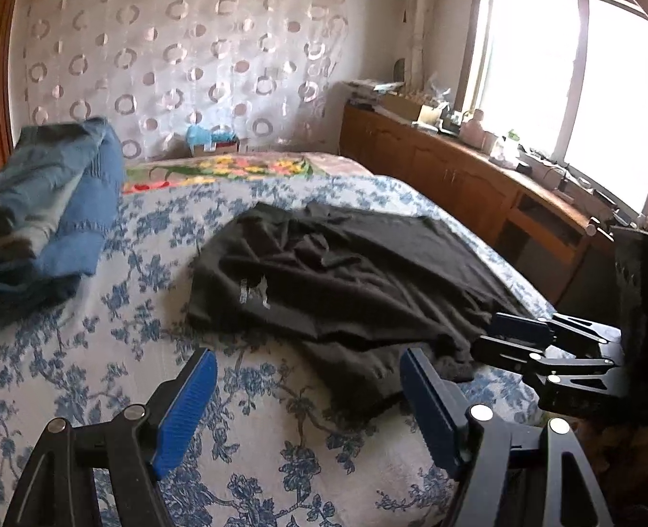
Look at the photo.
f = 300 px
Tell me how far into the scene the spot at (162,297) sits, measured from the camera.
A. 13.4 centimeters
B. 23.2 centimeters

B.

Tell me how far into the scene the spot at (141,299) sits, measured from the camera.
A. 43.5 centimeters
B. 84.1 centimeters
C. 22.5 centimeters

C.

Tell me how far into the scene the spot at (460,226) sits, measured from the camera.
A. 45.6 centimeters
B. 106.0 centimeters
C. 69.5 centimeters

A.

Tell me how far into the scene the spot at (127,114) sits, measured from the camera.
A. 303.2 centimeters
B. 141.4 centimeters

B.

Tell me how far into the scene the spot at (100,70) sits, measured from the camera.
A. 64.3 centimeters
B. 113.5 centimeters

B.

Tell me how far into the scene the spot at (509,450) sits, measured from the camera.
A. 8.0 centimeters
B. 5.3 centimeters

B.

